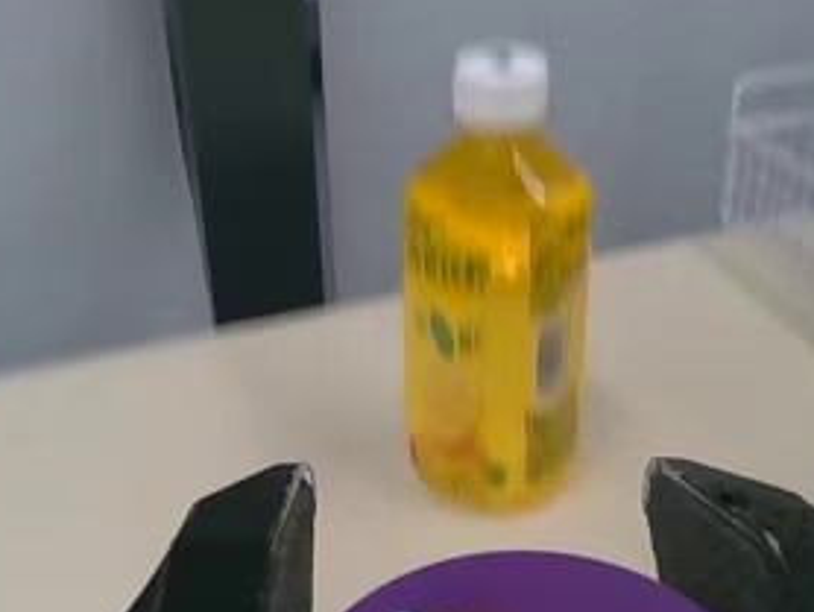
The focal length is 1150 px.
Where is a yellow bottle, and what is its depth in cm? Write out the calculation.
Location: (502, 203)
Edge pixels: (497, 45), (497, 508)
Size in pixels = 508 - 45 = 463 px
Real size: about 15.7 cm
Distance = focal length * real size / size in pixels = 1150 * 15.7 / 463 = 39.0 cm
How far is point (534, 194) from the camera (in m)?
0.362
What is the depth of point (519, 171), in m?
0.363
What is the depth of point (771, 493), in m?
0.084
